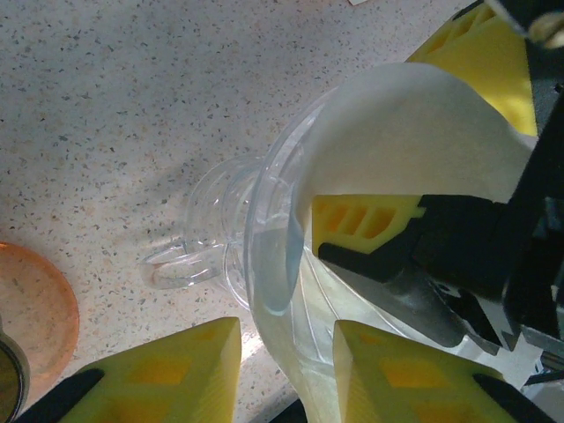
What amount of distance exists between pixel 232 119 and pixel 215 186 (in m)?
0.053

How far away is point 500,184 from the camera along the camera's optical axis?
116mm

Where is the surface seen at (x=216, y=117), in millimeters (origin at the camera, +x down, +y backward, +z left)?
(-69, -255, 49)

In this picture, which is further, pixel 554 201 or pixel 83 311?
pixel 83 311

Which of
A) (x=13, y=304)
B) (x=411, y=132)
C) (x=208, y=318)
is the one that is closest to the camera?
(x=411, y=132)

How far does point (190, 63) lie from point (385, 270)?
22.6 centimetres

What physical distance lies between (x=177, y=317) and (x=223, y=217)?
79mm

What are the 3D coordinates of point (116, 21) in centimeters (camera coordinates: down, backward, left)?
(-12.9, -23.2, 11.3)

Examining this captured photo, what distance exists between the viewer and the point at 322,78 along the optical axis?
0.286m

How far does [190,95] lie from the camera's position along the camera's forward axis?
0.816ft

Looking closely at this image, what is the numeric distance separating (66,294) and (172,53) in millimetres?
178

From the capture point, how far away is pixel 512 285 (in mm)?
62

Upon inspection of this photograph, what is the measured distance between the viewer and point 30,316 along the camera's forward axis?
8.25 inches

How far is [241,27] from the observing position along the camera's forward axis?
0.861 feet

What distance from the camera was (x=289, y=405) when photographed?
0.895 feet

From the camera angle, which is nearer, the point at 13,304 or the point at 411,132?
the point at 411,132

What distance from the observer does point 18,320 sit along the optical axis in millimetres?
208

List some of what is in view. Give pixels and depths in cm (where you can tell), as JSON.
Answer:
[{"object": "white paper coffee filter", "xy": [414, 132], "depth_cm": 11.3}, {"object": "clear plastic dripper", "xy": [265, 229]}]
